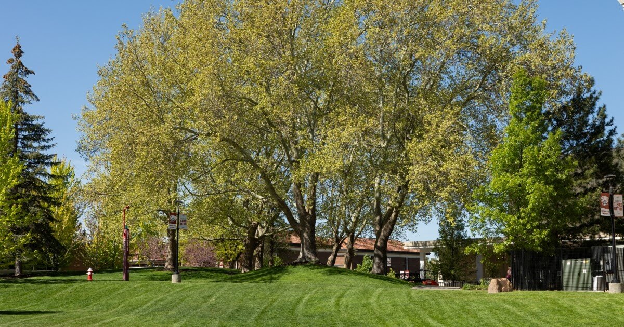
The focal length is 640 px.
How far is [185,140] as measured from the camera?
121 ft

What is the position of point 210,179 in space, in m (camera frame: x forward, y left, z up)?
(44.84, 7.12, -1.15)

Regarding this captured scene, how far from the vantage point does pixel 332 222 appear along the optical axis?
46.6 meters

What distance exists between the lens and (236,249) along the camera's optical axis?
6047 cm

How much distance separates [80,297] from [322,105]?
17.8 m

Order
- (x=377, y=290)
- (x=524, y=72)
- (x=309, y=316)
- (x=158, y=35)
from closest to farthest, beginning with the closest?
(x=309, y=316), (x=377, y=290), (x=524, y=72), (x=158, y=35)

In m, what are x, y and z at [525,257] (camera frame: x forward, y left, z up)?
(33.47, -11.24, -4.96)

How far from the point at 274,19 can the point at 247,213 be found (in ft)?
55.4

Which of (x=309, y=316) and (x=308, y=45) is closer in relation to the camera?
(x=309, y=316)

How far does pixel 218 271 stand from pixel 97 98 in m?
16.4

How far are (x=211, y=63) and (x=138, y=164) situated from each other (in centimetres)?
697

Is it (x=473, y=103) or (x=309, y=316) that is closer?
(x=309, y=316)

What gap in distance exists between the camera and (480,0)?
117 ft

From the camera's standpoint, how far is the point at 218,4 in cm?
3853

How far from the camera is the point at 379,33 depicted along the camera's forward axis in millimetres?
35344

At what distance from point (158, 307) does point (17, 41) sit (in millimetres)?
32498

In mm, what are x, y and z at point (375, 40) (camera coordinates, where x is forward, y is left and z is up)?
(35531, -3551, 6856)

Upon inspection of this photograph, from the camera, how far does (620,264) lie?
1281 inches

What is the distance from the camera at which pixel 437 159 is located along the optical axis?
3416 centimetres

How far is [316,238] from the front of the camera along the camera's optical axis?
196ft

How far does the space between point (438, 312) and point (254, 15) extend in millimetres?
20953

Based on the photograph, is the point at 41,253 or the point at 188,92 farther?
the point at 41,253

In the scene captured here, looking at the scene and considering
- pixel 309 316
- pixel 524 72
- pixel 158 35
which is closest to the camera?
pixel 309 316
